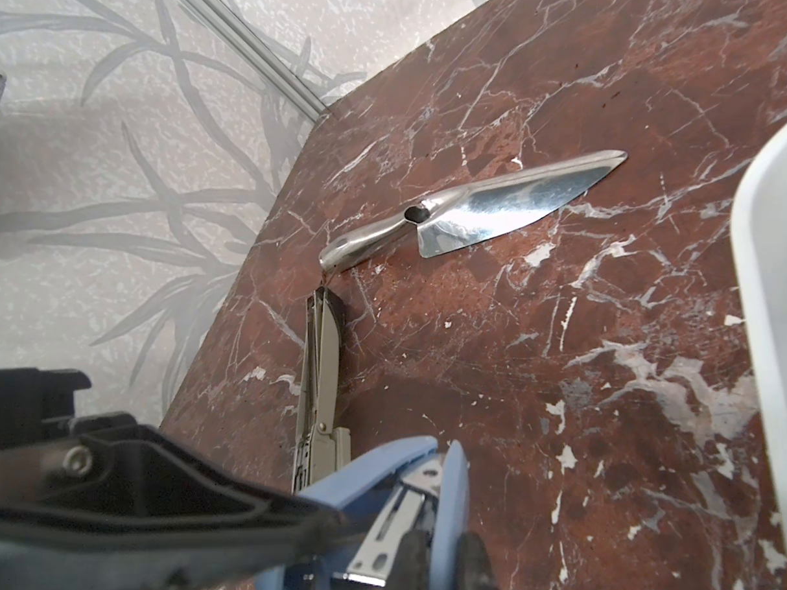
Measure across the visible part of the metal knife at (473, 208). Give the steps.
Physical size ≈ 4.3 cm
Edges: (465, 184), (483, 240)
Size in pixels = √((483 − 465)² + (240 − 184)²) = 59 px
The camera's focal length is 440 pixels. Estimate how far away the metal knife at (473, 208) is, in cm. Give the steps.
Distance = focal length × physical size / size in pixels = 440 × 4.3 / 59 = 32.1 cm
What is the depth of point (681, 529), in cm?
17.2
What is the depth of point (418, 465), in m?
0.123
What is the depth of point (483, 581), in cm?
7.6
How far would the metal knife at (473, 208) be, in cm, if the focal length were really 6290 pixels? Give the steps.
Distance = focal length × physical size / size in pixels = 6290 × 4.3 / 59 = 458.4 cm
